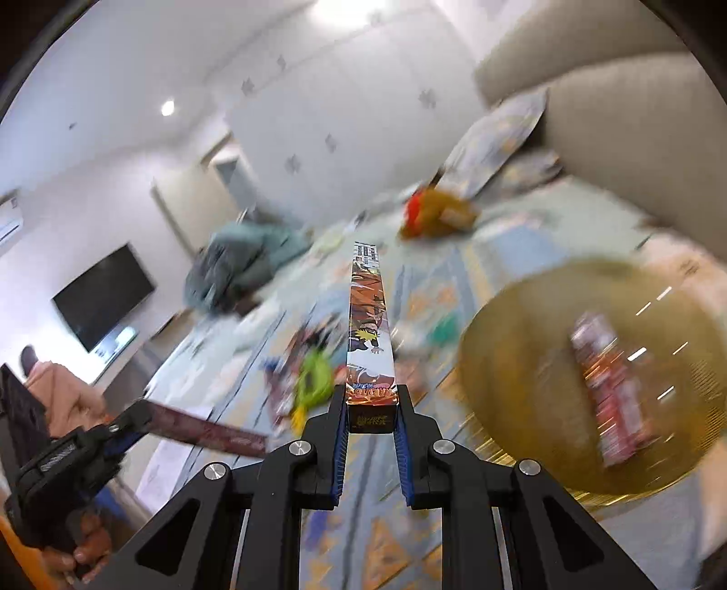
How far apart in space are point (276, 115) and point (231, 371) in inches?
90.03

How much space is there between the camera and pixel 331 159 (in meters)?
2.052

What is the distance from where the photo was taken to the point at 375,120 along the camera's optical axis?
70.96 inches

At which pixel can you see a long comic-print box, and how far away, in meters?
(369, 336), 0.131 meters

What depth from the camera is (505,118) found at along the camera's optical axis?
659mm

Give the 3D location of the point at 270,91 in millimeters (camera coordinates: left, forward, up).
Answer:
(826, 1694, 1986)

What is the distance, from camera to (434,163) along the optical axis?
1.934 metres

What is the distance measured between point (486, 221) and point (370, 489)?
2.209 ft

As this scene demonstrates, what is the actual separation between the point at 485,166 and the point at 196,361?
116.5 cm

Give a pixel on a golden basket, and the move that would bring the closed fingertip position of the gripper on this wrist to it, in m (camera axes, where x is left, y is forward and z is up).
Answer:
(523, 327), offset (-0.173, 0.149, 0.031)

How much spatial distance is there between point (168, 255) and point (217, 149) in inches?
61.68

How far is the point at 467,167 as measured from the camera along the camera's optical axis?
775 mm

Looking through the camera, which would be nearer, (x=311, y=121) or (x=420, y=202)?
(x=420, y=202)

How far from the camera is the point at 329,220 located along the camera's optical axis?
2.385 m

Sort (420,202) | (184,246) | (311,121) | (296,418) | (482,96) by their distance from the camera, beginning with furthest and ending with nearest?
(184,246) > (311,121) > (482,96) > (420,202) > (296,418)

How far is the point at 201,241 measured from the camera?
2637mm

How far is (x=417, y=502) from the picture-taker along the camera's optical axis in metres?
0.066

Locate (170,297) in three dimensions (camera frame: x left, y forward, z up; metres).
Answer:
(1.833, 2.158, 0.229)

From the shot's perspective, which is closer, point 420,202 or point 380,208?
point 420,202
